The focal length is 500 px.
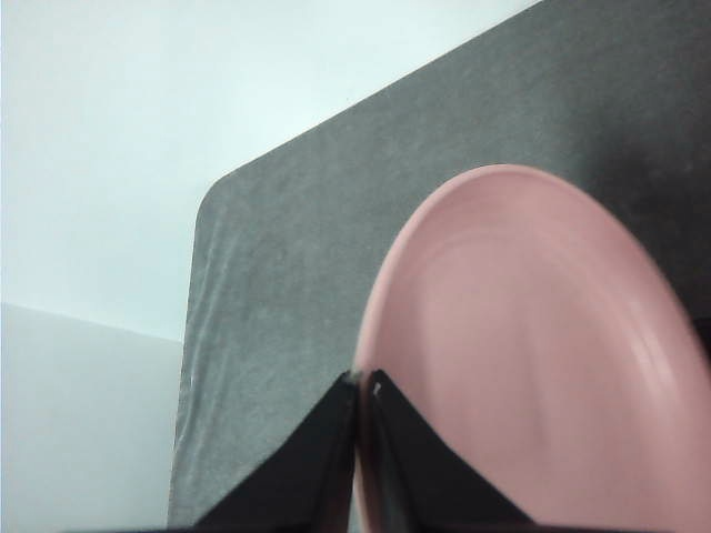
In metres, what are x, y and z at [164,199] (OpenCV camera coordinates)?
(-0.306, -0.104, 0.778)

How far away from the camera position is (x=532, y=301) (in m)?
0.210

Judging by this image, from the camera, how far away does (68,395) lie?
1.168 metres

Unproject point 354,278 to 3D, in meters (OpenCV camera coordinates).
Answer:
(-0.009, 0.011, 0.515)

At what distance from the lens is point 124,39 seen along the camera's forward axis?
1.677 ft

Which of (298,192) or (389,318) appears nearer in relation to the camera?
(389,318)

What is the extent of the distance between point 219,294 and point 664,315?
20.42 inches

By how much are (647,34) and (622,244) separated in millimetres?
246

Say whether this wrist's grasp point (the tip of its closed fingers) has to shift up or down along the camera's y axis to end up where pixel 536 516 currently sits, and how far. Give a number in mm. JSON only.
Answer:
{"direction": "down", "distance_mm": 56}

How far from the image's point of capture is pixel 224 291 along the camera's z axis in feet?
2.112

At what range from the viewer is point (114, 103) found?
59.6 centimetres

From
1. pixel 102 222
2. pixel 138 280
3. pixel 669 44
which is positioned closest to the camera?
pixel 669 44

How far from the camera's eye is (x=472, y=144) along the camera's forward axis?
0.475m

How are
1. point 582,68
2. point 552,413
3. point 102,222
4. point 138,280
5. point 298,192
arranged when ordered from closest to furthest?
point 552,413 → point 582,68 → point 298,192 → point 102,222 → point 138,280

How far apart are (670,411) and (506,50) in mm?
368

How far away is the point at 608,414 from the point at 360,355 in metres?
0.162

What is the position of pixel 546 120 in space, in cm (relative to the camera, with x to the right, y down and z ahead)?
(15.6, -12.6, 43.4)

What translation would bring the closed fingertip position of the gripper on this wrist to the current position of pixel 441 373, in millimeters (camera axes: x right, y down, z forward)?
(23, 3, 33)

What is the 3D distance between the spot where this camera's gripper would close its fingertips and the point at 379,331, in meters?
0.022

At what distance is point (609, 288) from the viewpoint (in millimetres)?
243

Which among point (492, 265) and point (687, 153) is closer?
point (492, 265)

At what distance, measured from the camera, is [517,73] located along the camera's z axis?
0.469 metres

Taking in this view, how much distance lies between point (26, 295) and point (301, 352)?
0.892 metres

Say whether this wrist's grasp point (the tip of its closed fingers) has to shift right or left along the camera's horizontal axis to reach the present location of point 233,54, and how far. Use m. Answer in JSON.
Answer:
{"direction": "left", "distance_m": 0.137}

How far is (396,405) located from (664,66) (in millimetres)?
404

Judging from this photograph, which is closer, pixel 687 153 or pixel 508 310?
pixel 508 310

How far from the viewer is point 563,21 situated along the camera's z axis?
455 millimetres
